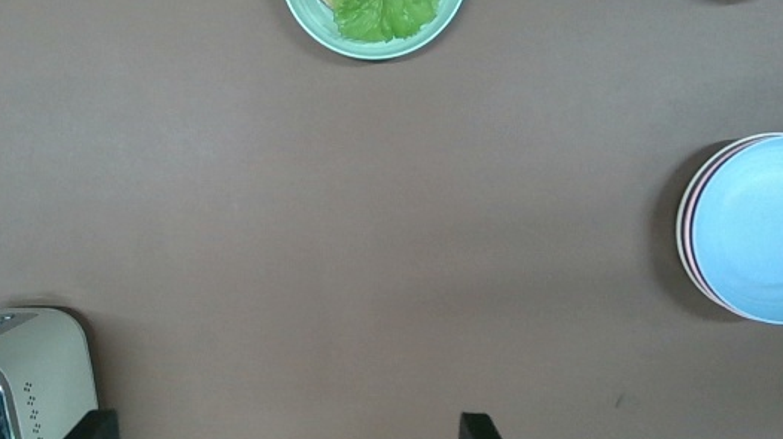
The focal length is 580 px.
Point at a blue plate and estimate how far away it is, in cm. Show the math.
Pixel: (745, 215)
Opposite edges: (743, 149), (743, 316)
Apparent size = 316 - 149 = 167 px
Real size ≈ 18.0 cm
Depth = focal length × real size / apparent size = 580 × 18.0 / 167 = 62.5 cm
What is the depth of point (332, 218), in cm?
65.0
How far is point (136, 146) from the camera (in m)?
0.643
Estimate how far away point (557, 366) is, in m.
0.669
